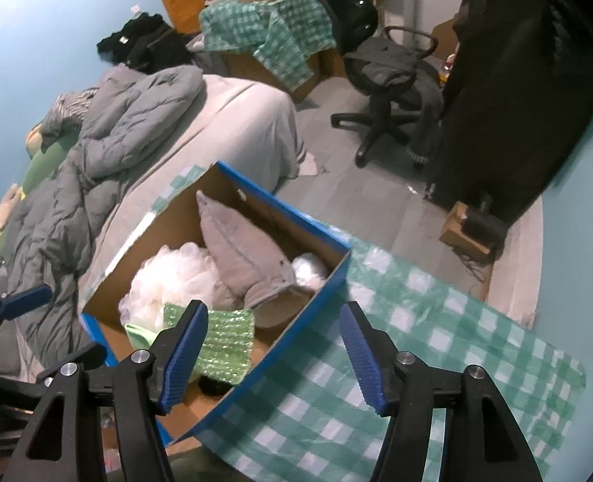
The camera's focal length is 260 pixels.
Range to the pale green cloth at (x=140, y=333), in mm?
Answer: 230 mm
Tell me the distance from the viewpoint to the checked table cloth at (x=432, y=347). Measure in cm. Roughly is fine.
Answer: 30 cm
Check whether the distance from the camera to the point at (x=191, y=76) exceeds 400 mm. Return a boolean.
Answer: true
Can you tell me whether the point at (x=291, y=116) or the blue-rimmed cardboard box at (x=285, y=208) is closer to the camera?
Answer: the blue-rimmed cardboard box at (x=285, y=208)
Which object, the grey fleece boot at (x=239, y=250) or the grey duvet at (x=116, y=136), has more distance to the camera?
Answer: the grey duvet
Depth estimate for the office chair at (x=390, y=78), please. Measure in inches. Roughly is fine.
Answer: 33 in
